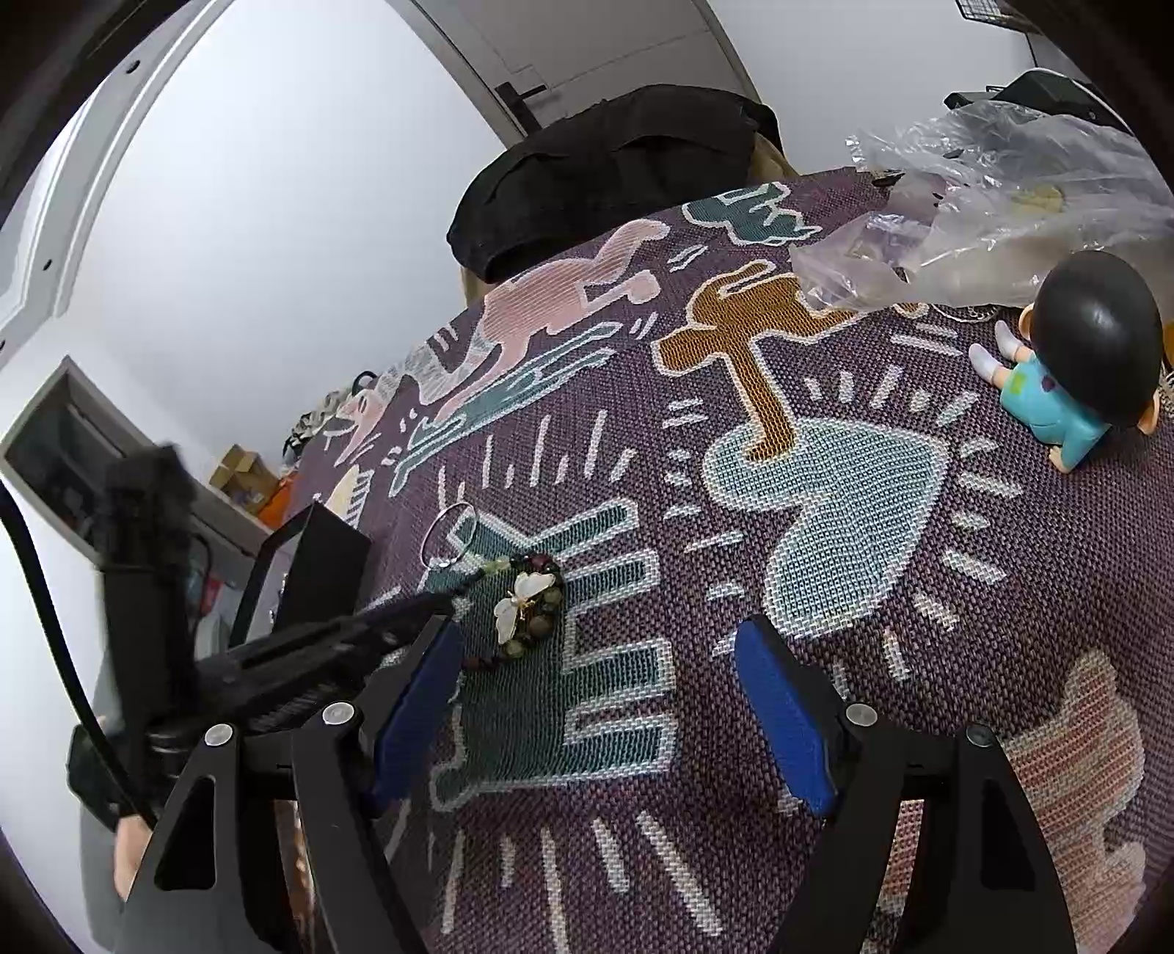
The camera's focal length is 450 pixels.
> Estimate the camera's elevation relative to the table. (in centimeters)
15.9cm
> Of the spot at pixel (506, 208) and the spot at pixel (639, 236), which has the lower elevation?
The spot at pixel (639, 236)
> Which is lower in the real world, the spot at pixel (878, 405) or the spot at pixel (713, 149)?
The spot at pixel (878, 405)
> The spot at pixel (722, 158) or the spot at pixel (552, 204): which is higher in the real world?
The spot at pixel (552, 204)
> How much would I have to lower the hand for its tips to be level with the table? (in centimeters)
5.1cm
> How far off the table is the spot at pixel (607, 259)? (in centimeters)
2.1cm
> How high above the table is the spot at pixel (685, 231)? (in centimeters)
1.7cm
